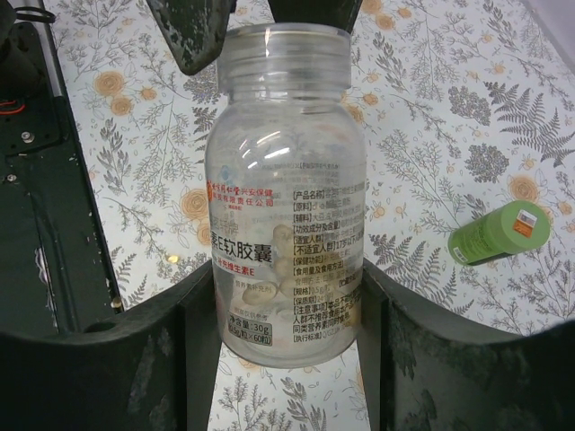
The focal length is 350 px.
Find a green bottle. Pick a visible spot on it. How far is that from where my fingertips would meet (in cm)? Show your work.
Where the fingertips would meet: pixel (286, 265), depth ≈ 14.9 cm
Green bottle: pixel (517, 228), depth ≈ 33.4 cm
Forward = object depth − fingertip depth = 33.4 − 14.9 = 18.5 cm
Right of the fingertips ≈ 21.9 cm
Down from the fingertips ≈ -1.1 cm
Distance = √(forward² + right² + down²) = √(18.5² + 21.9² + (-1.1)²) = 28.7 cm
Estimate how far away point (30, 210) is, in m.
0.414
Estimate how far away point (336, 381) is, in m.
0.384
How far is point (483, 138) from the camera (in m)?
0.485
